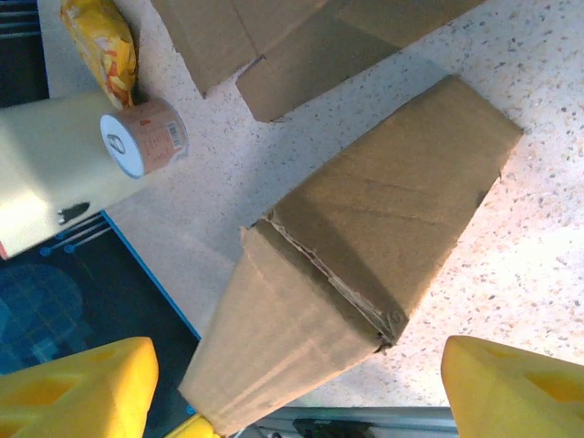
What is the two-direction offset between the gripper axis and the box located at (365, 246)?
Answer: right: 2.4 cm, up: 0.9 cm
how much further does the gripper need to advance to be level with the box located at (365, 246)
Answer: 4.0 cm
